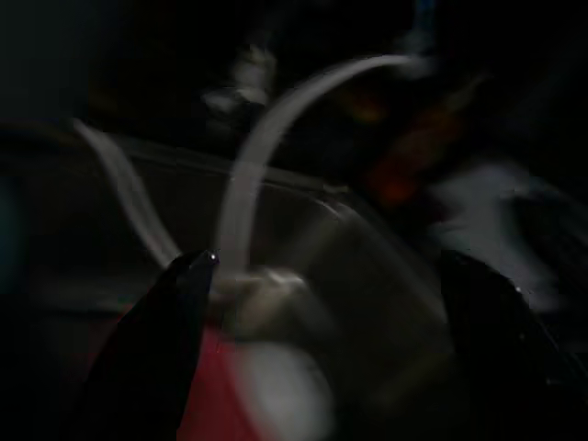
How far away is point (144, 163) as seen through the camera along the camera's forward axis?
381 mm

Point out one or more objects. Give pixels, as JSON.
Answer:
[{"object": "pink plate", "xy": [207, 404]}]

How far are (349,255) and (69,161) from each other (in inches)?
15.67

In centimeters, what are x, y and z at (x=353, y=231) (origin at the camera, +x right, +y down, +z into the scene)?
(9.1, 1.8, 58.9)

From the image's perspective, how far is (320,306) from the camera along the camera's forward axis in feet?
1.936

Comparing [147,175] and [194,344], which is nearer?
[194,344]

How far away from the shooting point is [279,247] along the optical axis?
60.8 cm

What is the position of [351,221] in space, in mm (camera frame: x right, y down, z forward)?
(89, 3, 593)

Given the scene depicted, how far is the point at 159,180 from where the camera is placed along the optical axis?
39.8cm

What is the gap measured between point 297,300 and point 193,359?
0.530m

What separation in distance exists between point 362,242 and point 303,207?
10.6cm

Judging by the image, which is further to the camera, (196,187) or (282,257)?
(282,257)

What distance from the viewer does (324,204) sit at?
58.4 centimetres

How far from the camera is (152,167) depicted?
0.388 m

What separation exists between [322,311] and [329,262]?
0.261ft

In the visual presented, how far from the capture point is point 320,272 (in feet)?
1.986

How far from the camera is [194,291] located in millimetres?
89

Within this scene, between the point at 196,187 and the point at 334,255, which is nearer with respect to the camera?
the point at 196,187
